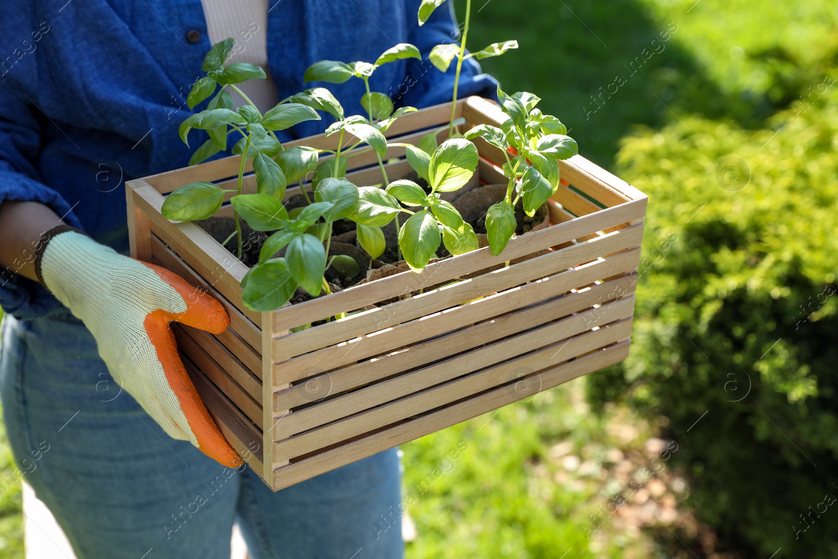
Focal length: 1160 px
For a two-finger grasp, how wide is the seedling seen at (x=525, y=149)? Reply in plain English.

8.8 cm

For a two-finger grasp, how wide is the plant stem seen at (x=239, y=193)? Reply in plain English.

0.4 cm

For a two-finger grasp, how wide is the gardening glove seen at (x=138, y=328)? Reply in plain English.

10.2 cm

Which of these is bigger in the real scene: the gardening glove seen at (x=138, y=328) or the wooden crate? Reply in plain English.

The wooden crate comes out bigger.

